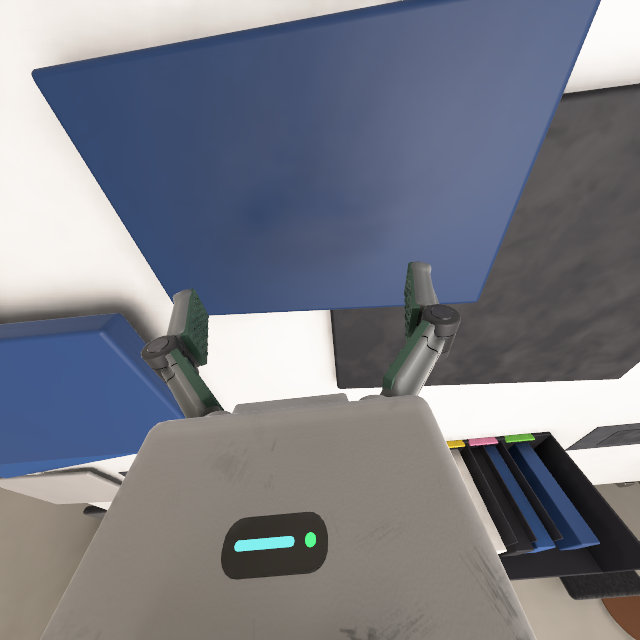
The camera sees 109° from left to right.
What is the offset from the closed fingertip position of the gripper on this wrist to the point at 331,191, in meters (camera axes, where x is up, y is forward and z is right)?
(0.087, 0.035, 0.021)

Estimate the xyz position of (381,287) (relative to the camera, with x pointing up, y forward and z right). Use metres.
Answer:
(0.035, 0.248, 0.067)

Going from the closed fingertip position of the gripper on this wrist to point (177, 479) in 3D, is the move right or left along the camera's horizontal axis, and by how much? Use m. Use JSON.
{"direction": "left", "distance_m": 0.020}

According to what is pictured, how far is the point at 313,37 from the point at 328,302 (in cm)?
19.7

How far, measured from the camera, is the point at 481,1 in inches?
5.02

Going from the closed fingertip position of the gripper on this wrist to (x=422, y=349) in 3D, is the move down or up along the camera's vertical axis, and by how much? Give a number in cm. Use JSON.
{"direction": "down", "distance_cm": 3.2}

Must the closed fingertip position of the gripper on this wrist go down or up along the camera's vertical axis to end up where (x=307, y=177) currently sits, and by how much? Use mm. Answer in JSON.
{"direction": "up", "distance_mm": 96}

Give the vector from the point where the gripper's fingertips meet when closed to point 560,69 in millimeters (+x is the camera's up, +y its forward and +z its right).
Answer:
(135, -15, 161)

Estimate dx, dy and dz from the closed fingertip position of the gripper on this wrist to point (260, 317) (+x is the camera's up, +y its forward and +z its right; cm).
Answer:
(-1.7, 18.0, -7.6)

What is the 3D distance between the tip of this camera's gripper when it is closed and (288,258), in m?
0.09

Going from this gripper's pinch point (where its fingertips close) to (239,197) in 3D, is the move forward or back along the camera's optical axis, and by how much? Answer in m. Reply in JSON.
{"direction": "forward", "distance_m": 0.042}

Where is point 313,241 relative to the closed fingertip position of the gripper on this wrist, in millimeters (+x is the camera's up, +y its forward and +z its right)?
(55, 63, 6)

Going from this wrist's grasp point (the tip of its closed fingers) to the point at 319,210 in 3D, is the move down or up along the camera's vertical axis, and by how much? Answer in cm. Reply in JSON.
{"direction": "up", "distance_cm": 7.6}

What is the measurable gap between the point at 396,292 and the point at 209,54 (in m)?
0.23

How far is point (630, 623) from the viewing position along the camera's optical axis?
1483 mm

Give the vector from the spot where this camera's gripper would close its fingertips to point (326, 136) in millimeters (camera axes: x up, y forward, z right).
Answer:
(115, 12, 17)

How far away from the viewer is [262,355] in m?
0.39

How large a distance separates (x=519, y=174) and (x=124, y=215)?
0.34 meters

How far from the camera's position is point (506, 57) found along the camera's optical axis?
0.14m

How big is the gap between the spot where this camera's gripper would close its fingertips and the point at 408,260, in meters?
0.13
